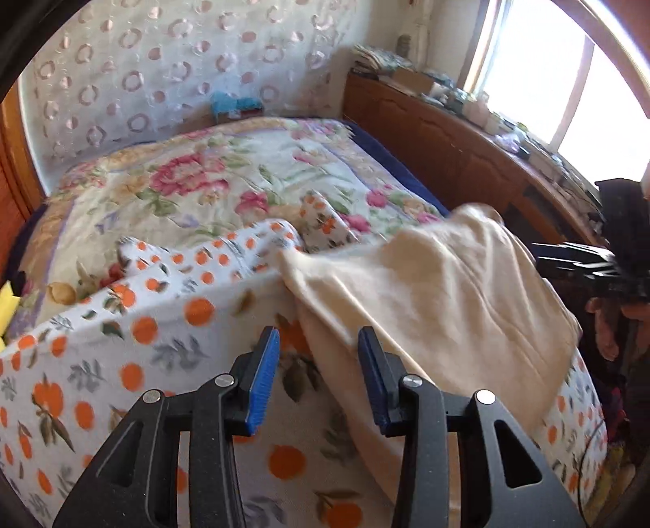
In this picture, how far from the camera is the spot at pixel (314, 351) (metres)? 0.133
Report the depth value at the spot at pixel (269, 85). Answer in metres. 1.312
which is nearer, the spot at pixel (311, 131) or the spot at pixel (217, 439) spot at pixel (217, 439)
